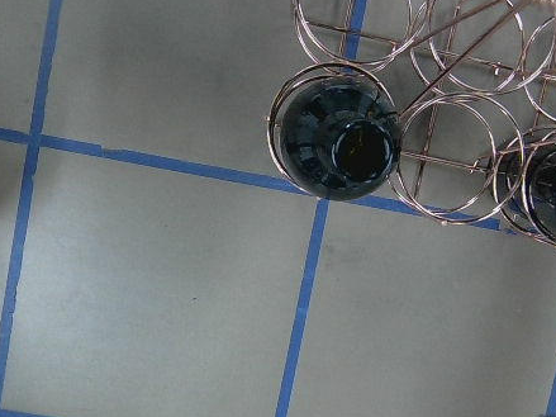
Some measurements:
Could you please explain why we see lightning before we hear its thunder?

Light travels much faster through air than sound does.

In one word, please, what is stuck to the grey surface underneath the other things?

Tape

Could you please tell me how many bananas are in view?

None in view

How far is the basket at [461, 79] from where the picture was taken in cm? A rough figure will do. Don't use digits.

Forty-eight centimetres.

For this image, is the camera closer to pixel [528, 193] or not, when compared with pixel [366, 9]? (yes/no)

Yes.

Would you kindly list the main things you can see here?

Copper-coloured wire rack, dark shiny rounded items, blue tape lines

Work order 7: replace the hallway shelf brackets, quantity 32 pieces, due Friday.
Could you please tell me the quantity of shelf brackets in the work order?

32 pieces

